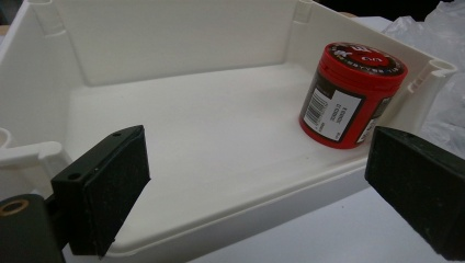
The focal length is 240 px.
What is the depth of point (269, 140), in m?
0.216
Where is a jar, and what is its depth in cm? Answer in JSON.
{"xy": [351, 95], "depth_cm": 18.1}
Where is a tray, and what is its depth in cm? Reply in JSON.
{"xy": [181, 33], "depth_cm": 25.6}
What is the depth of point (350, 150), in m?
0.214
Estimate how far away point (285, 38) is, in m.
0.315
